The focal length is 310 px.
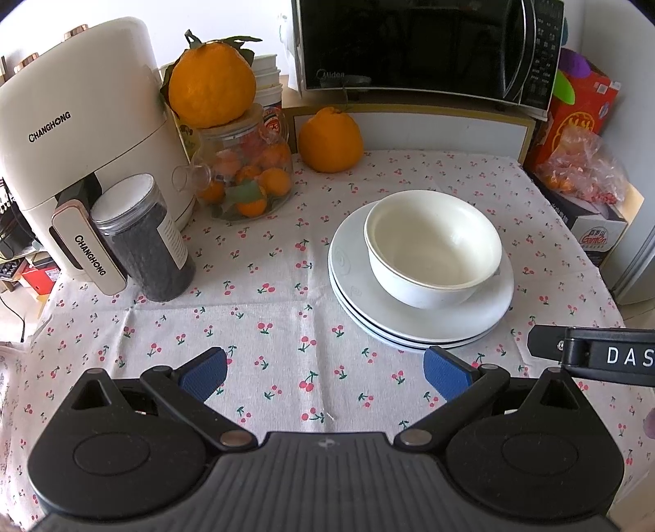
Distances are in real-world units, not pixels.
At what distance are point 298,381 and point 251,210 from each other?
0.22 metres

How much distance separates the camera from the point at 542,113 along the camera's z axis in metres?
0.44

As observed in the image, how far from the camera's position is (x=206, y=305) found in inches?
11.59

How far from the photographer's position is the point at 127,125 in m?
0.23

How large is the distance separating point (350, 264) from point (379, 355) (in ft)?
0.28

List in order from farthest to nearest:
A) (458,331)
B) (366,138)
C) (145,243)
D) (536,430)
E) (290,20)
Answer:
(366,138) > (290,20) > (145,243) > (458,331) > (536,430)

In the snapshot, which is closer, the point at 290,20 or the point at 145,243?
the point at 145,243

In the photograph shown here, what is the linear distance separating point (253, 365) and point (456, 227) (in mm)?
222

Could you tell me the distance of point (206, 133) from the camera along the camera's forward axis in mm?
297

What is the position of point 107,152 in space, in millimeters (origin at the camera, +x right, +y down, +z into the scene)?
(-220, -127, 229)

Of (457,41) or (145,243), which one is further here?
(457,41)

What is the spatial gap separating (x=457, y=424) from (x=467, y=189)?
43.7 cm

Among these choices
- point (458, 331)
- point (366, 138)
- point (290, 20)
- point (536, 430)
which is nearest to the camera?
point (536, 430)

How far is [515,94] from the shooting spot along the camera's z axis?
375 mm

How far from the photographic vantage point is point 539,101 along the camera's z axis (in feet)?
1.24

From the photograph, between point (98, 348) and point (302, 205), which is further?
point (302, 205)

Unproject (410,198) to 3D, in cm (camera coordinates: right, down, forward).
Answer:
(7.9, -7.4, 26.9)

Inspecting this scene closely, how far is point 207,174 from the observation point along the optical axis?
0.32 m

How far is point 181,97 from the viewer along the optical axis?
243 mm

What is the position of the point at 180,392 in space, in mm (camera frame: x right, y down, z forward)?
(-42, 33, 77)

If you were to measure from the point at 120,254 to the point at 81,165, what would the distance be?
0.352ft

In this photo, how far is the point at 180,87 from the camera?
0.24m

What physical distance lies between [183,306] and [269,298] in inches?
3.73
